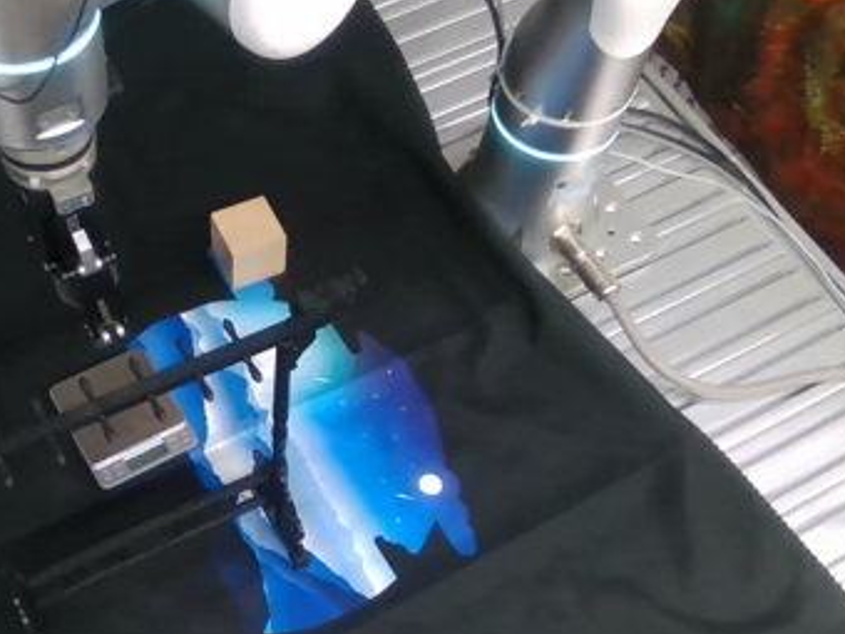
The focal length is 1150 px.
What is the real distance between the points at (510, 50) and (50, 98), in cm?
50.7
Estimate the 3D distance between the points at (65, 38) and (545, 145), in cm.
54.8
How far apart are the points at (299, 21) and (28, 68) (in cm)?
16.7
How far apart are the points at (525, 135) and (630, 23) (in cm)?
16.1
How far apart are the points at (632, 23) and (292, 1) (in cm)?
43.3
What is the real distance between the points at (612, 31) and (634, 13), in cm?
2.3
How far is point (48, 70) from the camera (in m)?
0.699
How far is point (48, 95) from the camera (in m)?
0.707
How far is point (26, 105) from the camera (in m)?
0.709
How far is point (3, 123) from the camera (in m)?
0.725
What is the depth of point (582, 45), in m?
0.965
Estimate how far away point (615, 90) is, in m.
1.014
